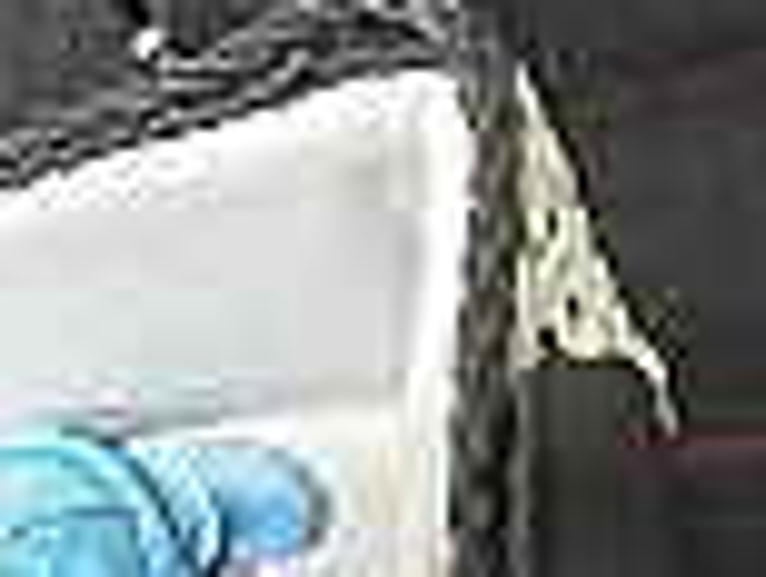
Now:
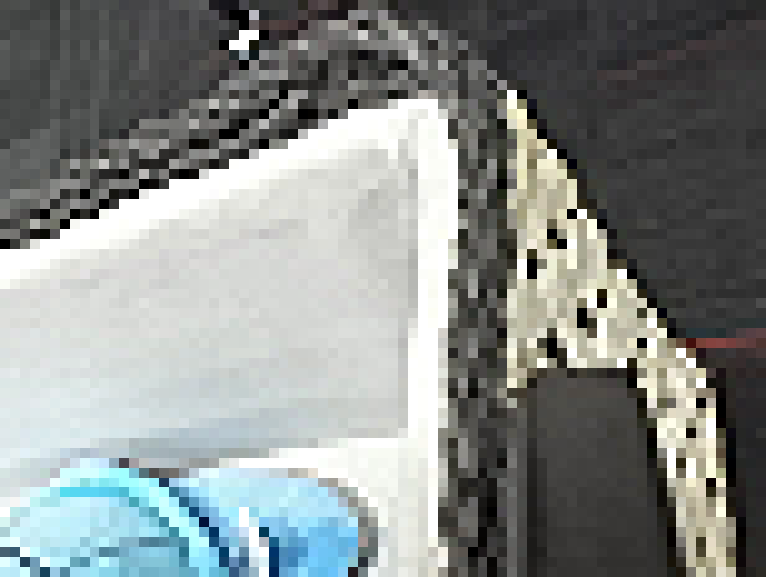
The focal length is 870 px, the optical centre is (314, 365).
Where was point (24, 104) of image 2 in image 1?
out of view
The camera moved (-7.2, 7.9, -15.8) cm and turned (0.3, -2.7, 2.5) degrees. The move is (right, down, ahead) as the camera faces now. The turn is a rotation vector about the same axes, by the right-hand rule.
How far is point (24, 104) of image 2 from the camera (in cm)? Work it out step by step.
Match in image 1: out of view, so can't triangulate
Depth by eye: about 172.0 cm
